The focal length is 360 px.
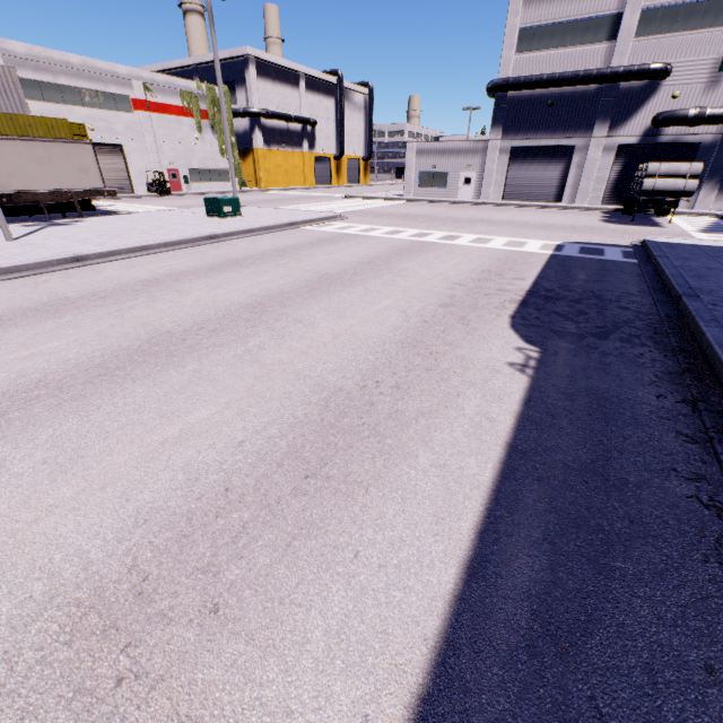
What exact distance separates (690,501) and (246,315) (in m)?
7.08

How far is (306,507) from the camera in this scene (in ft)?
10.5

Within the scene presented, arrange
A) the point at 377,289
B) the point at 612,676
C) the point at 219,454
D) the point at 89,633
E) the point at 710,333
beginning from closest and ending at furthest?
the point at 612,676 → the point at 89,633 → the point at 219,454 → the point at 710,333 → the point at 377,289

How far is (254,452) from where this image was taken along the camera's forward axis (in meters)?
3.82

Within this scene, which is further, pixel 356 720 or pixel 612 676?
pixel 612 676

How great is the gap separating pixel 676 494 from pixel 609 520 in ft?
2.80

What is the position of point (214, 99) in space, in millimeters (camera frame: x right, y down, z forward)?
(-17396, -30859, 42656)

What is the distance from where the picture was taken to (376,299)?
27.5 feet

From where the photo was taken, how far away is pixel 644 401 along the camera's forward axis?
4746 mm

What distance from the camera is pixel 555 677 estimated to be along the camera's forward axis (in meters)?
2.14

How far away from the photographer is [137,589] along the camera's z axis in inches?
101

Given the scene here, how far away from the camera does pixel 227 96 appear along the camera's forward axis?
43688mm

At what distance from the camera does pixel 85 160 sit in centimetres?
2114

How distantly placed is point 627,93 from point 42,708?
39486mm

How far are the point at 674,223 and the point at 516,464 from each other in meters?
27.2

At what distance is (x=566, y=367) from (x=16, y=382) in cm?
795

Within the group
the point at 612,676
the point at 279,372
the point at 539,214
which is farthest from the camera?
the point at 539,214

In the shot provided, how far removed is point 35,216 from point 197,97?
28251 mm

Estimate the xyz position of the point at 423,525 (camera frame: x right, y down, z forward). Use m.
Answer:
(0.52, 1.39, 3.05)

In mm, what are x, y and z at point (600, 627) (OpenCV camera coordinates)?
(1572, 1751, 2379)

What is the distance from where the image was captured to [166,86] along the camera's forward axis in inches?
1486

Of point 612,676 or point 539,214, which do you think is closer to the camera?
point 612,676

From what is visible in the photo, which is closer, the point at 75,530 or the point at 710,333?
the point at 75,530
